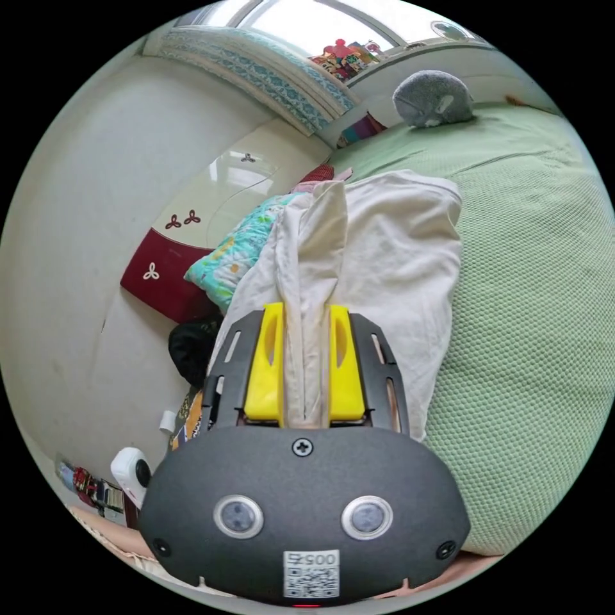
Q1. what depth is the spot at <200, 265> at
1: 603 millimetres 2: 287 millimetres 3: 136 millimetres
A1. 1

Q2. what depth is the spot at <238, 208> at
1: 916 millimetres 2: 509 millimetres 3: 283 millimetres 4: 157 millimetres
A2. 1

Q3. what depth is the spot at <308, 250> at
1: 137 millimetres 2: 200 millimetres 3: 94 millimetres 4: 64 millimetres
A3. 2

Q4. what depth is the spot at <300, 270> at
1: 377 millimetres 2: 201 millimetres
A4. 2

Q5. what depth is the spot at <411, 304> at
1: 40 millimetres 2: 20 millimetres 3: 80 millimetres 4: 159 millimetres
A5. 4

Q6. what depth is the spot at <152, 266> at
1: 162 millimetres 2: 338 millimetres 3: 707 millimetres
A6. 3

